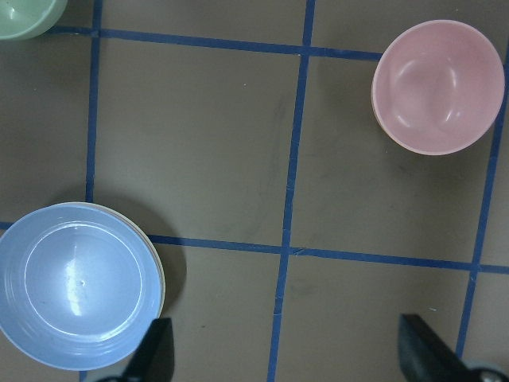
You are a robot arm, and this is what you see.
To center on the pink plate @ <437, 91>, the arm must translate right.
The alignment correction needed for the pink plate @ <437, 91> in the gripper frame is 0.196 meters to the right and 0.142 meters up.
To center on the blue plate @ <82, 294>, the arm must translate left.
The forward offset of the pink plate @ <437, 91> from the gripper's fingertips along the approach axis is 0.282 meters.
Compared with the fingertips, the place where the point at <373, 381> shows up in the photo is lower.
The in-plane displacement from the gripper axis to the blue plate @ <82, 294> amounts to 0.231 meters to the left and 0.104 meters down.
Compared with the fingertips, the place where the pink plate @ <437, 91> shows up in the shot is higher.
